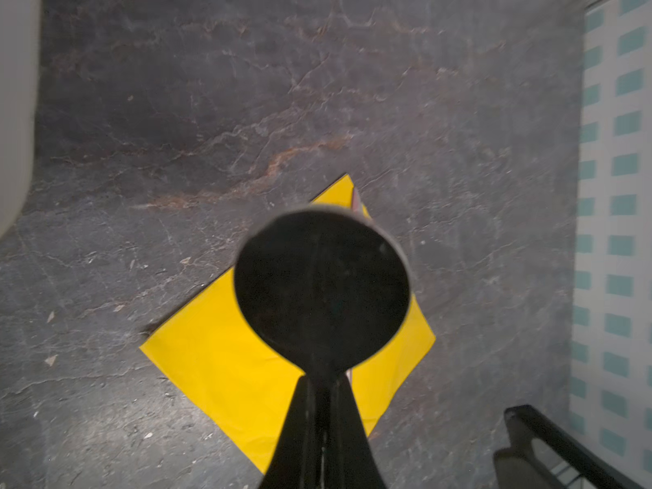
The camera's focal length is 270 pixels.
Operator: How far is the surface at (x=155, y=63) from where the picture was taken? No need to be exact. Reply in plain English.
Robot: The depth of the surface at (x=155, y=63) is 177 mm.
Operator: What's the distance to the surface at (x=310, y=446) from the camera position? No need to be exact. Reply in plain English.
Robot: The depth at the surface at (x=310, y=446) is 66 mm.
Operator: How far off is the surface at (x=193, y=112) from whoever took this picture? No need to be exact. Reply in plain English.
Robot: The surface at (x=193, y=112) is at a depth of 189 mm.
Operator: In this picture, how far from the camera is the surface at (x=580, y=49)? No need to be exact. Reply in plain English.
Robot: Along the camera's viewing axis, the surface at (x=580, y=49) is 435 mm out.
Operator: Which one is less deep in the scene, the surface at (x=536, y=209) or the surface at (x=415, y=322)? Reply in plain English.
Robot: Checking the surface at (x=536, y=209) against the surface at (x=415, y=322), the one with less depth is the surface at (x=415, y=322).
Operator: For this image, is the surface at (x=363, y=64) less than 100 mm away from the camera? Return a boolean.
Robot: False
